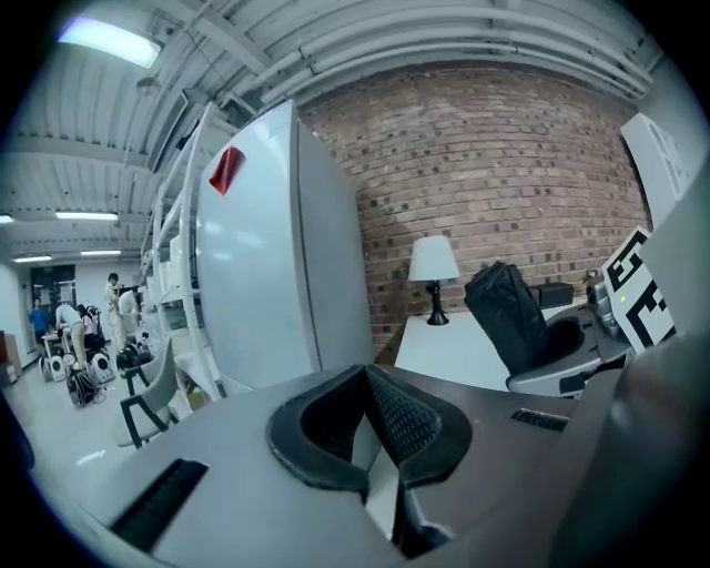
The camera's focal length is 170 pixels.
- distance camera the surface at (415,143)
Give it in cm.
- 73.1 cm
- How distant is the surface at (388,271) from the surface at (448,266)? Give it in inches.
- 13.0 in
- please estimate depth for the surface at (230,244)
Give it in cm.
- 39.3 cm
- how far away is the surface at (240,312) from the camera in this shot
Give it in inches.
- 15.8 in
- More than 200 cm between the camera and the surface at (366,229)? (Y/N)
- N
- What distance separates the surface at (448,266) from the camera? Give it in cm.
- 58.2 cm
